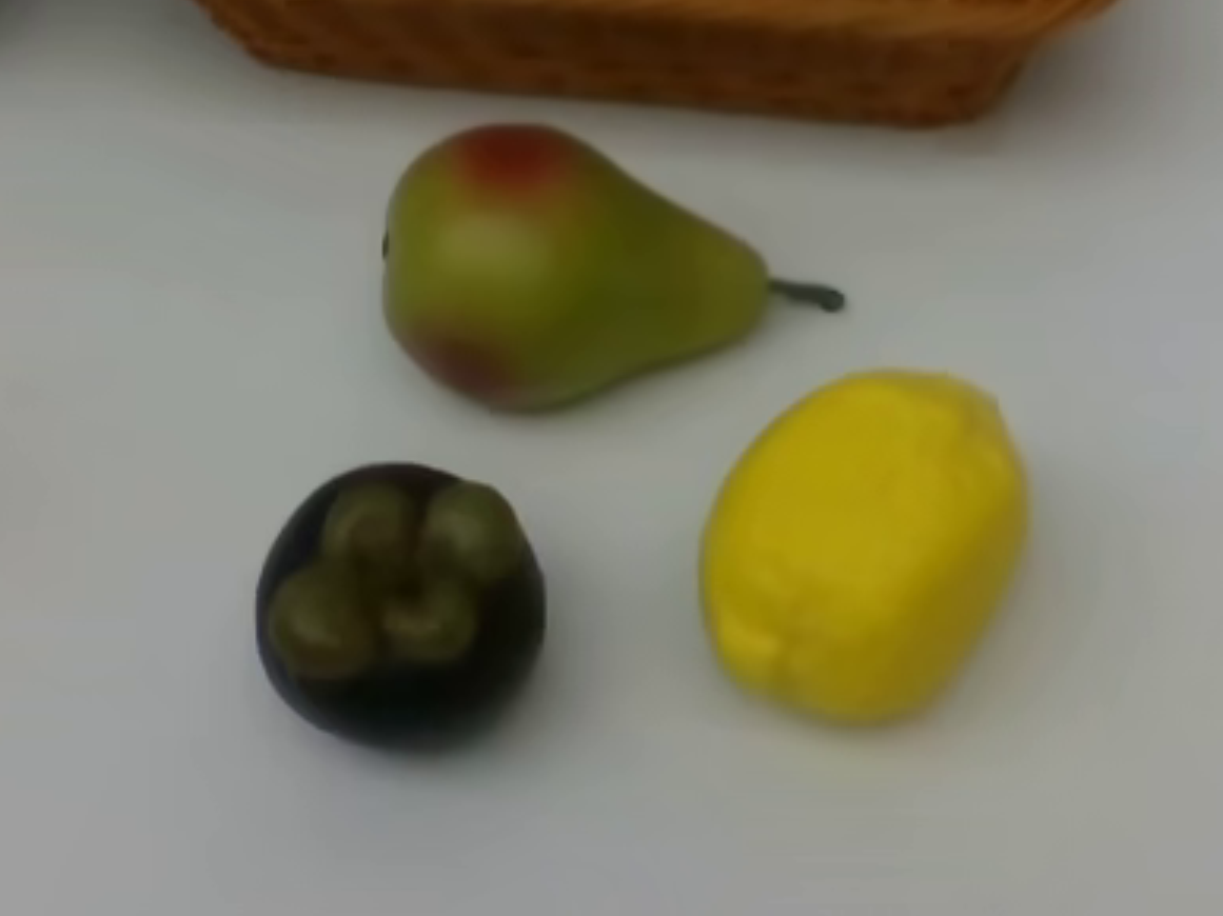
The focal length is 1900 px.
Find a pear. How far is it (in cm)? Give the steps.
Position in the image: (545, 276)
Endpoints: (522, 408), (651, 191)
Apparent size = √((651 - 522)² + (408 - 191)²) = 252 px
Physical size ≈ 6.3 cm
Distance = focal length · physical size / apparent size = 1900 · 6.3 / 252 = 47.5 cm
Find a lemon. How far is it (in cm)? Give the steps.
Position in the image: (867, 529)
Endpoints: (797, 704), (930, 373)
Apparent size = √((930 - 797)² + (704 - 373)²) = 357 px
Physical size ≈ 8.0 cm
Distance = focal length · physical size / apparent size = 1900 · 8.0 / 357 = 42.6 cm
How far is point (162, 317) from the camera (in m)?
0.523
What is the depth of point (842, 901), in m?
0.387
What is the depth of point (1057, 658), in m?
0.422
